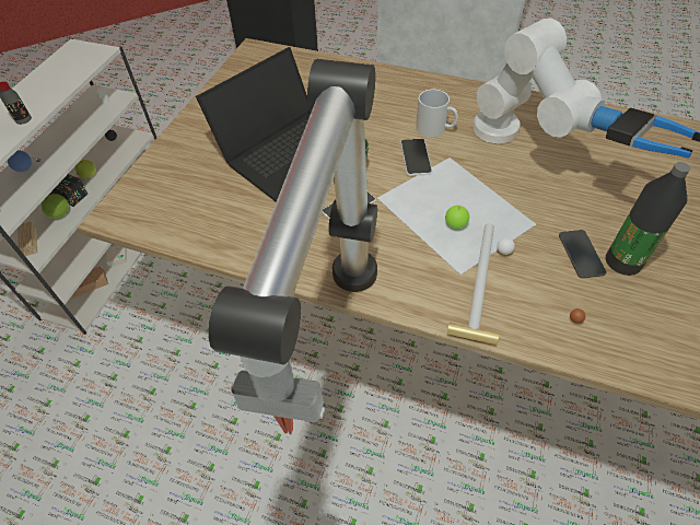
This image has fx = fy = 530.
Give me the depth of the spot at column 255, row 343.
roughly 2.1 feet
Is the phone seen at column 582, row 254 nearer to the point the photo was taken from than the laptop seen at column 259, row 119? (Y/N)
Y
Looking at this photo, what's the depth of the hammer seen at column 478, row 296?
roughly 4.1 feet
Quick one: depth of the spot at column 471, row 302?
roughly 4.1 feet
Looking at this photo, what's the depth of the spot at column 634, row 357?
roughly 3.8 feet
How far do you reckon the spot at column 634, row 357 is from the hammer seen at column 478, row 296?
roughly 1.2 feet
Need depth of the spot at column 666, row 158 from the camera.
roughly 5.1 feet
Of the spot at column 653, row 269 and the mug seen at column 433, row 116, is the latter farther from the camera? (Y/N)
Y
